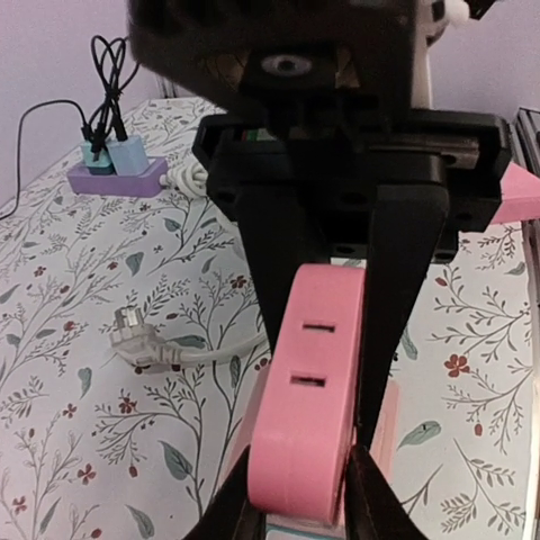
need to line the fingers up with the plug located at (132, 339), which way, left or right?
My answer: left.
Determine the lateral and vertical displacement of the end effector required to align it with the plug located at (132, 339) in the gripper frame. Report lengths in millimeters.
Move the gripper 121 millimeters to the left and 63 millimeters down.
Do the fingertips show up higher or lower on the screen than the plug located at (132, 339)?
In the image, the fingertips appear lower than the plug located at (132, 339).
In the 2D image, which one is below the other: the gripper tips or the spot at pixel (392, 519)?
In the 2D image, the spot at pixel (392, 519) is below the gripper tips.
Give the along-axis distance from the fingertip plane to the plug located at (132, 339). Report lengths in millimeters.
Something like 139 millimeters.
